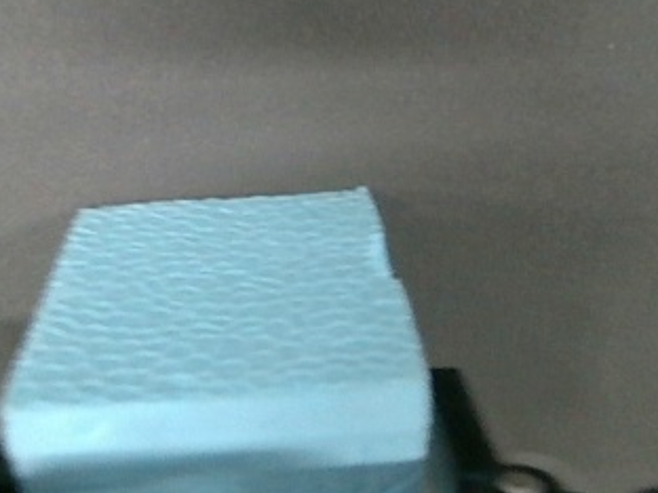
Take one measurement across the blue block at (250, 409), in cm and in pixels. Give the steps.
True size ≈ 5.4 cm
Opposite edges: (1, 409), (429, 409)
Size in the image = 429 - 1 = 428 px
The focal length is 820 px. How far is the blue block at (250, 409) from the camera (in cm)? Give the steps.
Distance from the camera = focal length × true size / size in the image = 820 × 5.4 / 428 = 10.3 cm
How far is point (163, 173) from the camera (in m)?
0.156
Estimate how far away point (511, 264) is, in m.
0.167
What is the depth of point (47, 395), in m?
0.104
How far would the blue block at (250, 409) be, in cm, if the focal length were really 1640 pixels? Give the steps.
Distance from the camera = focal length × true size / size in the image = 1640 × 5.4 / 428 = 20.7 cm
